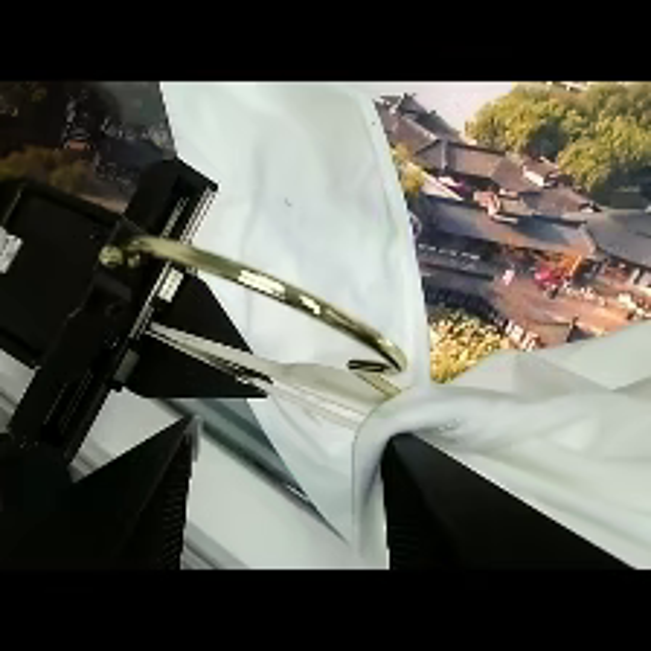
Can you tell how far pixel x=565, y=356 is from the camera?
Estimated at 0.404 m.
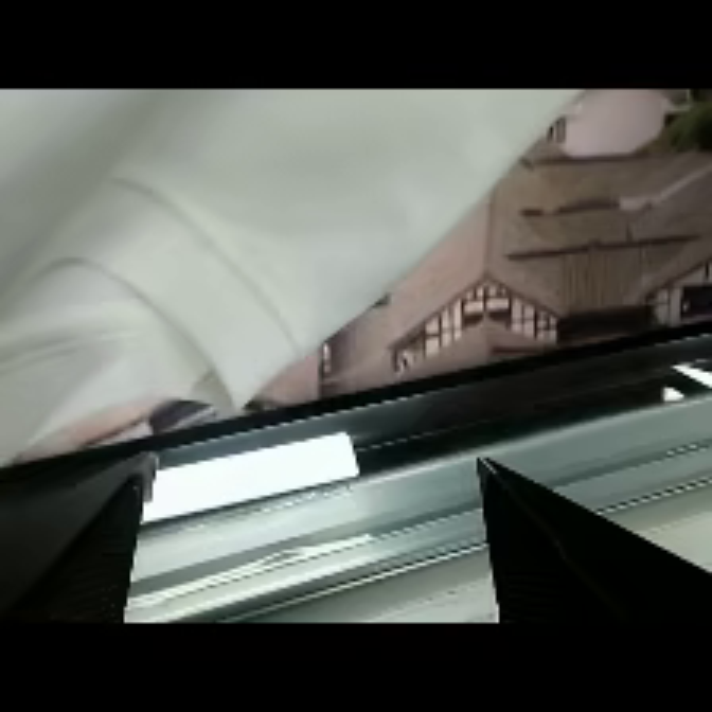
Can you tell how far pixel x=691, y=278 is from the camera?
Estimated at 0.229 m.
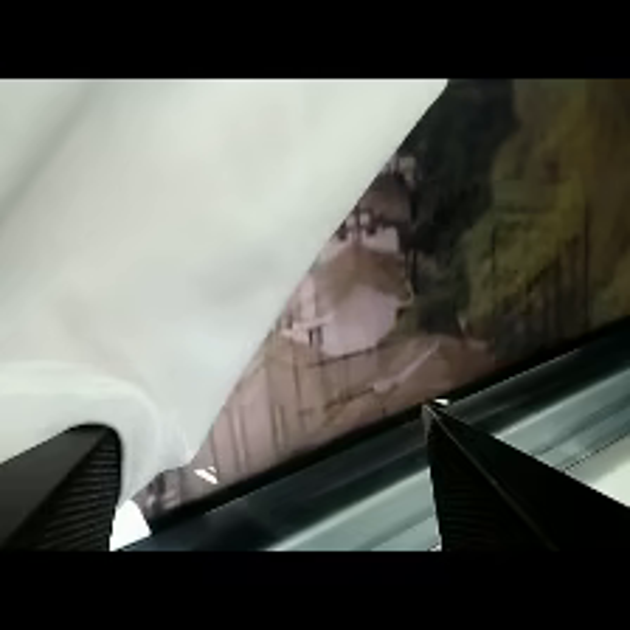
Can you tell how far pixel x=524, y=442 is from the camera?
Estimated at 0.283 m.
